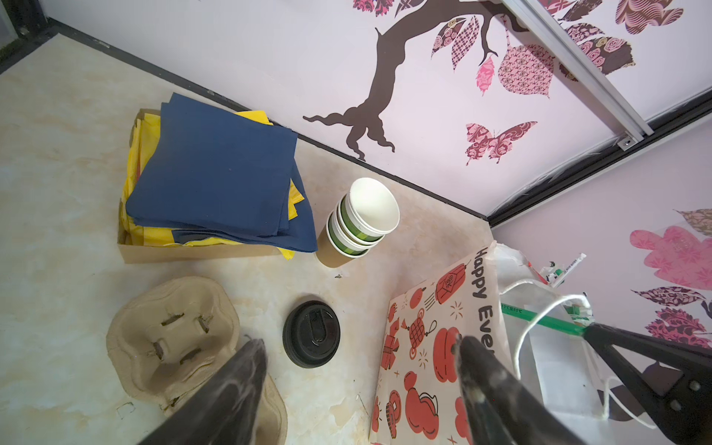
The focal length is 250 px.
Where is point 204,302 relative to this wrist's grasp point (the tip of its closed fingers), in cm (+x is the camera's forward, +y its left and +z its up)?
(21.3, 19.2, -5.4)

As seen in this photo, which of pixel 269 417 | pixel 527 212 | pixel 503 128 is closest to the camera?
pixel 269 417

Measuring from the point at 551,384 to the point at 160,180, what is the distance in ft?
1.860

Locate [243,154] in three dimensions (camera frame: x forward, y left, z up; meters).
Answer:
(0.421, 0.198, 0.091)

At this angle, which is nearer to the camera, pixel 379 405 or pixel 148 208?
pixel 148 208

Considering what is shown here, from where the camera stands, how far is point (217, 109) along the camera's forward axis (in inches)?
16.31

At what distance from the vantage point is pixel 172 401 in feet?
0.811

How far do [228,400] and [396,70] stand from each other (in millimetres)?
571

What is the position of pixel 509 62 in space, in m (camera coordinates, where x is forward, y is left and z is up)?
(0.513, -0.308, 0.286)

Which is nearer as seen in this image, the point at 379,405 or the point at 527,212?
the point at 379,405

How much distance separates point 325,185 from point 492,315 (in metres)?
0.399

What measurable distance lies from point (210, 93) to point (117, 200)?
0.940 ft

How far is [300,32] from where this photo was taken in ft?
1.519

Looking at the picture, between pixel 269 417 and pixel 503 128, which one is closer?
pixel 269 417

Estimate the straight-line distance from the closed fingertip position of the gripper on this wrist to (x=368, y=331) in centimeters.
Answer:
39.0

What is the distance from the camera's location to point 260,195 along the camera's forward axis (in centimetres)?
40.8

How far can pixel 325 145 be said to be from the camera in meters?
0.650

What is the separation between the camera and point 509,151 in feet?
2.329

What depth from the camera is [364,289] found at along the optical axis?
48.9 cm

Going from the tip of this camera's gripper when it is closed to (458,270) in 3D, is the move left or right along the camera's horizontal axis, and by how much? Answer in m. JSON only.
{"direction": "right", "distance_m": 0.138}

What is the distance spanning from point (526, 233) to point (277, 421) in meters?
0.855

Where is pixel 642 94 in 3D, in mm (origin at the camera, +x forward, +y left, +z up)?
(556, -632, 244)

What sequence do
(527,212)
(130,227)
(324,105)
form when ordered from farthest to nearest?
1. (527,212)
2. (324,105)
3. (130,227)

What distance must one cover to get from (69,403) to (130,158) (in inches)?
10.46

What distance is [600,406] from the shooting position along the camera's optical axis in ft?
0.886

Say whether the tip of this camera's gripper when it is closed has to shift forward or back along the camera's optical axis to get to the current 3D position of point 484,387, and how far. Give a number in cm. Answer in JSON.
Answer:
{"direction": "back", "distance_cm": 1.8}

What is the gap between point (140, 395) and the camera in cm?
23.3
